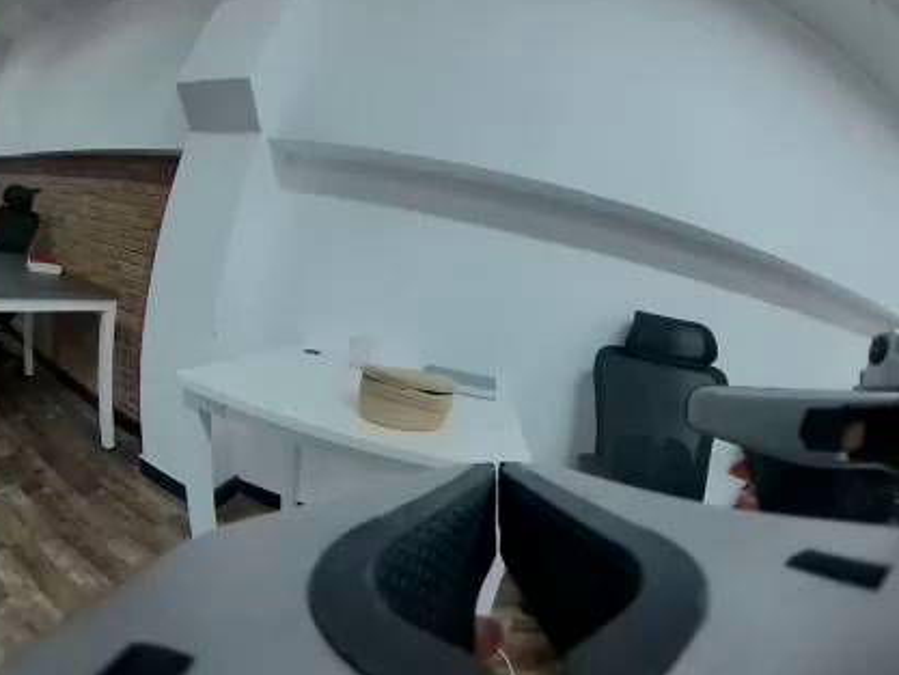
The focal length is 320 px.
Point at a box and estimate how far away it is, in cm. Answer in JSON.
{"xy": [406, 395], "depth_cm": 63.6}
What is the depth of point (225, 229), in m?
0.968
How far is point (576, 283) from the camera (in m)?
1.194
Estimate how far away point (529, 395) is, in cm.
117.4
